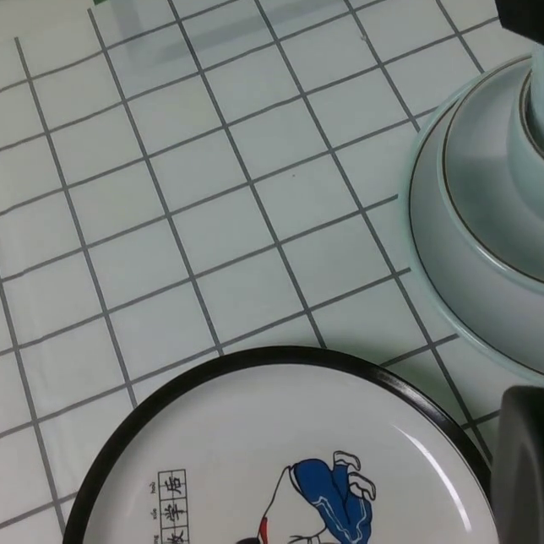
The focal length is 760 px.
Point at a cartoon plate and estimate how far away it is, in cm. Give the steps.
Position in the image: (288, 448)
Endpoints: (106, 445), (472, 445)
Apparent span = 472 - 106 = 366 px
Real span: about 15.9 cm
Distance from the camera = focal length * real span / apparent span = 760 * 15.9 / 366 = 33.0 cm
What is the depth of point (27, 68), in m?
0.46
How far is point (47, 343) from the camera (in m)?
0.39
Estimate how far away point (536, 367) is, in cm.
34.0
